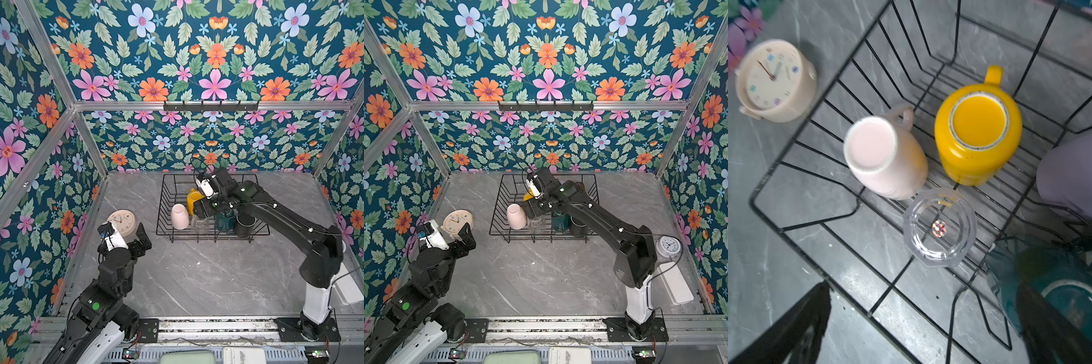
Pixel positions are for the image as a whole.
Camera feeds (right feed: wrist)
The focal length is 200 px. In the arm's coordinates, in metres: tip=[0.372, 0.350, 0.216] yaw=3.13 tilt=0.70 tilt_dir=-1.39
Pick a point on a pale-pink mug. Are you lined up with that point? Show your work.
Pale-pink mug: pixel (883, 154)
Spot straight below the gripper: (941, 246)
Offset right in the image ≈ -0.043 m
Offset up in the image ≈ 0.087 m
Image right, in the arm's axes = (cos(yaw), sin(yaw)) = (cos(3.13), sin(3.13)) = (-1.000, 0.012)
Image up, in the arm's axes = (-sin(yaw), cos(yaw)) = (-0.012, -1.000)
Move = offset right × image right + offset up × image up = -0.043 × (-1.000, 0.012) + 0.087 × (-0.012, -1.000) = (0.042, -0.088) m
Target = tip + move = (0.372, 0.350) + (0.042, -0.088) = (0.414, 0.262) m
Distance to move = √(0.042² + (-0.088)²) = 0.098 m
Lined up (within 0.02 m)? 0.098 ≥ 0.02, so no
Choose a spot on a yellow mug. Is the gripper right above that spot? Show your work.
Yellow mug: pixel (978, 126)
Spot straight below the gripper: (941, 246)
Offset right in the image ≈ 0.043 m
Offset up in the image ≈ 0.107 m
Image right, in the arm's axes = (cos(yaw), sin(yaw)) = (cos(3.13), sin(3.13)) = (-1.000, 0.012)
Image up, in the arm's axes = (-sin(yaw), cos(yaw)) = (-0.012, -1.000)
Move = offset right × image right + offset up × image up = 0.043 × (-1.000, 0.012) + 0.107 × (-0.012, -1.000) = (-0.044, -0.106) m
Target = tip + move = (0.372, 0.350) + (-0.044, -0.106) = (0.328, 0.244) m
Distance to move = √((-0.044)² + (-0.106)²) = 0.115 m
Lined up (within 0.02 m)? 0.115 ≥ 0.02, so no
